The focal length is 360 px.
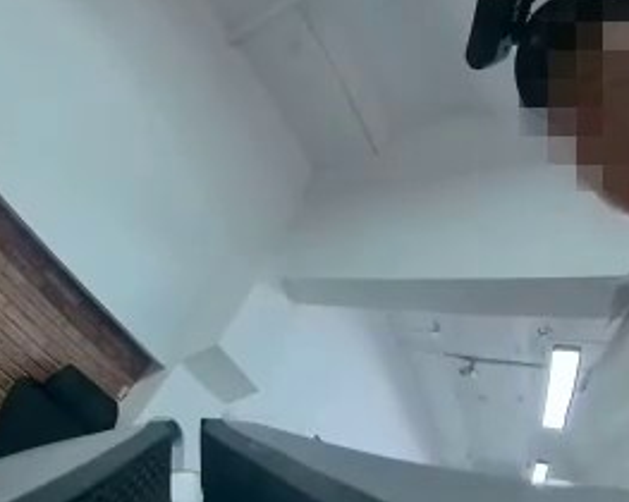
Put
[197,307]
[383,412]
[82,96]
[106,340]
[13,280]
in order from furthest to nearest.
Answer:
[383,412] → [197,307] → [106,340] → [82,96] → [13,280]

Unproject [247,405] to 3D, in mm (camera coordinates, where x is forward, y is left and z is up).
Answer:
(1886, 327, -850)

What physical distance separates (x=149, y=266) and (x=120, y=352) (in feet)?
1.445

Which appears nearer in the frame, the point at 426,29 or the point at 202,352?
the point at 202,352

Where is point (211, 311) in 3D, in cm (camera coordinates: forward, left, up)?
(166.0, 47.5, -29.5)

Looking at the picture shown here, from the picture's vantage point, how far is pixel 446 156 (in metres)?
2.004

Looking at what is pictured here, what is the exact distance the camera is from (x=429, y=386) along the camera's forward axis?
12.557ft

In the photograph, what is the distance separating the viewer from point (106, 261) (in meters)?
1.291

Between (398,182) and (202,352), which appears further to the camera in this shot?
(398,182)

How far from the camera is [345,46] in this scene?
6.319 ft

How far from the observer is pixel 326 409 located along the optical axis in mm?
2561

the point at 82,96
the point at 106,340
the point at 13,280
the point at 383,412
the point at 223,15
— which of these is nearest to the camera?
the point at 13,280

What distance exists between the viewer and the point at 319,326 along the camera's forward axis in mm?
2509

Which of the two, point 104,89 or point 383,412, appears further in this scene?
point 383,412

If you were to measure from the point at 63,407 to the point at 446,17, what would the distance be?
2.466 metres

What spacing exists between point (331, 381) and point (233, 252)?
1.306 metres

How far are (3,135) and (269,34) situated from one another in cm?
156.4

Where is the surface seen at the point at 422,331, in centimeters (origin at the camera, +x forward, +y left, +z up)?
(327.8, -95.3, -68.5)

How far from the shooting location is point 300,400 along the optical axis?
228.7 centimetres

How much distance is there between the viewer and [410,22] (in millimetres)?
1753

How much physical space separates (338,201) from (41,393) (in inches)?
71.75

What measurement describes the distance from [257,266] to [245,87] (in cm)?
109.3

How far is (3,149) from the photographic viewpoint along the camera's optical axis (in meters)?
0.941
